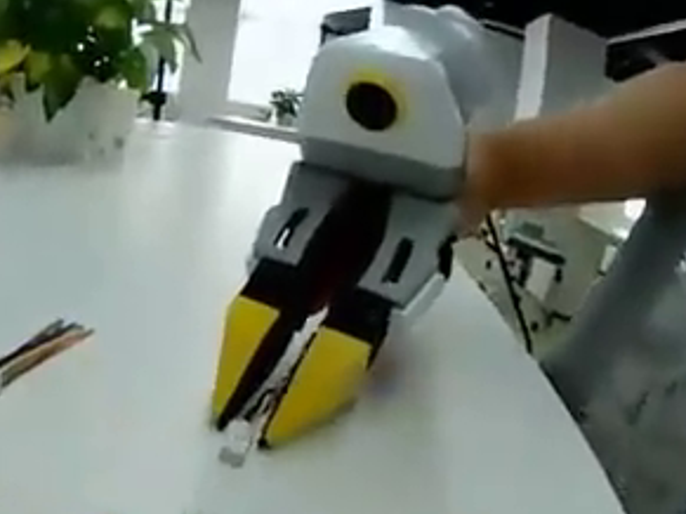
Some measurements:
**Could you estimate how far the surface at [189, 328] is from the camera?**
It's about 237 millimetres away.

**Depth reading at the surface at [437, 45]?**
Around 207 millimetres.

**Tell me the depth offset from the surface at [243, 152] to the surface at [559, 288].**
Depth difference is 2427 millimetres.

